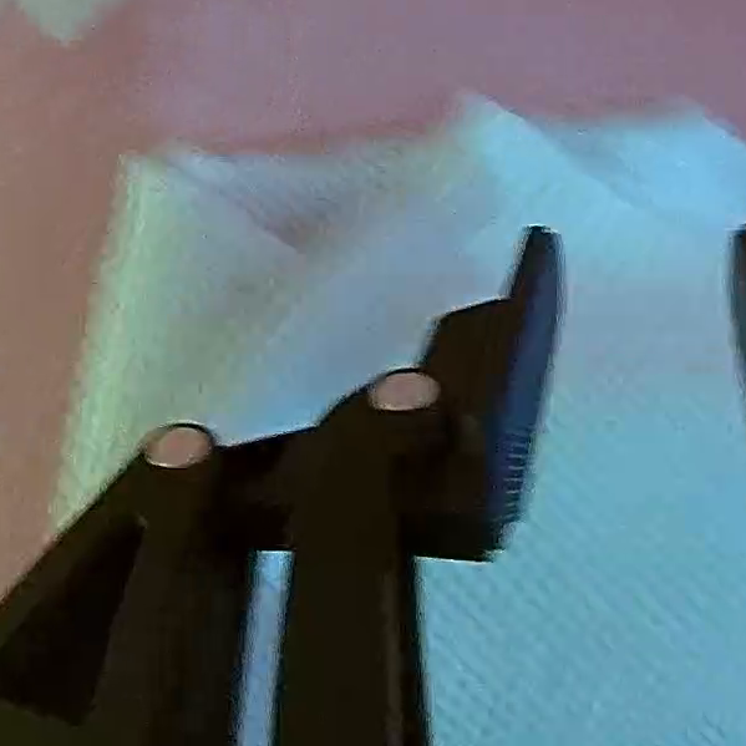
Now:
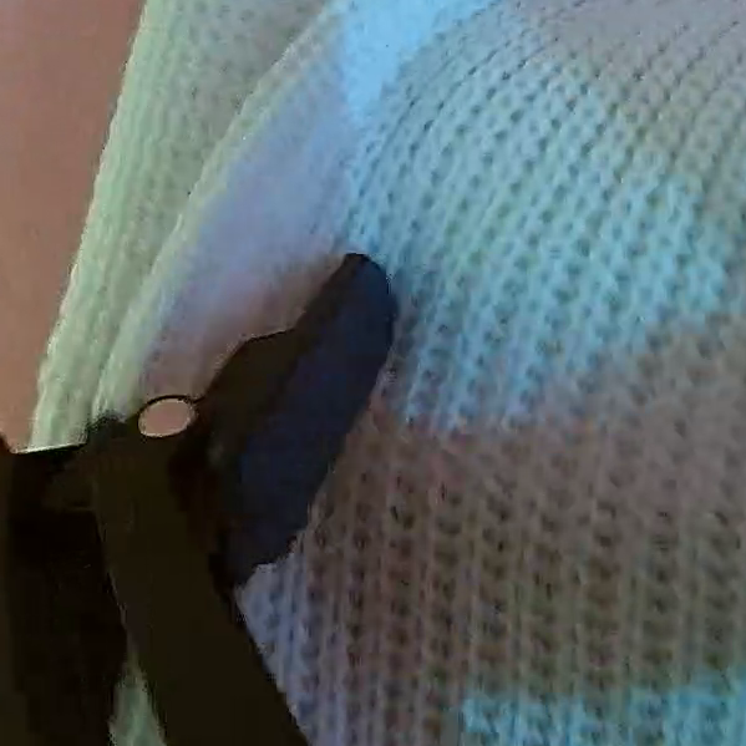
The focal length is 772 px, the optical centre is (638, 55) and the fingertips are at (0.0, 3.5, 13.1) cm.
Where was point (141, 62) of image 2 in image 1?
[113, 272]
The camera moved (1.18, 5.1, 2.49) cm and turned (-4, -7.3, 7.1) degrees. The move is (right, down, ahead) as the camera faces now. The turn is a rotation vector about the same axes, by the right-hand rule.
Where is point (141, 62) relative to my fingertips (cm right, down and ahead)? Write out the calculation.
Same point in image 1: (113, 272)
Lens distortion: too large to triangulate
Estimated depth ≈ 13.0 cm
Right of the camera ≈ -9.9 cm
Down from the camera ≈ 0.2 cm
From the fingertips = (right, down, depth) − fingertips = (-9.9, 0.2, 13.0) − (0.0, 3.5, 13.1) = (-9.9, -3.3, -0.1) cm
Between the fingers? no
